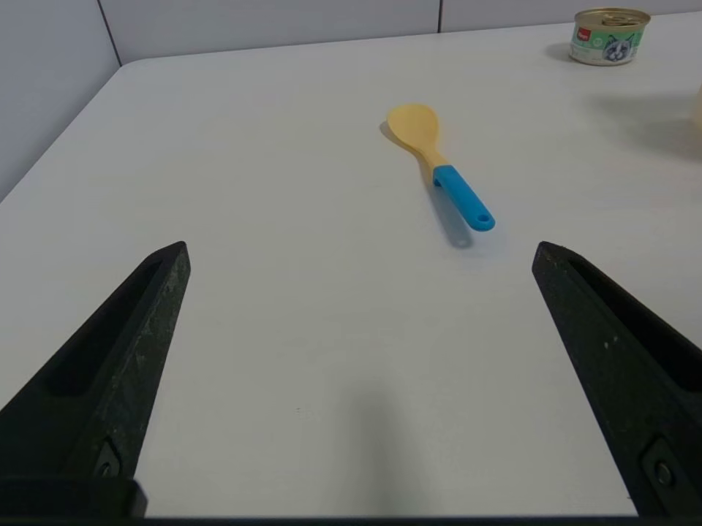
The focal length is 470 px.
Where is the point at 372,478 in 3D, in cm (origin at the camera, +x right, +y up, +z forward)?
(0.8, -8.2, 17.9)

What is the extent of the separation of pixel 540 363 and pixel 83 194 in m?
0.331

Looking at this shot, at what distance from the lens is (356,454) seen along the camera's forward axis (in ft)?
0.613

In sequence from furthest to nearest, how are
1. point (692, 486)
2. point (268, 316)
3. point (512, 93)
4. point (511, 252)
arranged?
point (512, 93), point (511, 252), point (268, 316), point (692, 486)

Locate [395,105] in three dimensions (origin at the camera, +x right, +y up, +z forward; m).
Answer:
(0.040, 0.142, 0.430)

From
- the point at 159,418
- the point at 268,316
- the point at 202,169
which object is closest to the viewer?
the point at 159,418

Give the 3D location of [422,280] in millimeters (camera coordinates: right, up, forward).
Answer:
(38, -10, 259)

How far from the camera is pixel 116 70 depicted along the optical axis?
22.49 inches

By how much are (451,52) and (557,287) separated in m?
0.481

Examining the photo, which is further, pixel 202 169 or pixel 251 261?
pixel 202 169

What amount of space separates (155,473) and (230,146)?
0.900 ft

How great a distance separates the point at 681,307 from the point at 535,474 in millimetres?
123

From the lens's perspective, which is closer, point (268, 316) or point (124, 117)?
point (268, 316)

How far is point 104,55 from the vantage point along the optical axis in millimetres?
547

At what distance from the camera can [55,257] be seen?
0.291m

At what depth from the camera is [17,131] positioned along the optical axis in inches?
15.67

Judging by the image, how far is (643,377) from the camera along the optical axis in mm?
83

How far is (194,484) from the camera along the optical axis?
0.588 ft

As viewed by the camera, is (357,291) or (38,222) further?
(38,222)

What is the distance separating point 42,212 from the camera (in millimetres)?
332

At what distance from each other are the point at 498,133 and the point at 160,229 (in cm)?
26.7

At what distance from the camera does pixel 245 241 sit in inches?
11.46
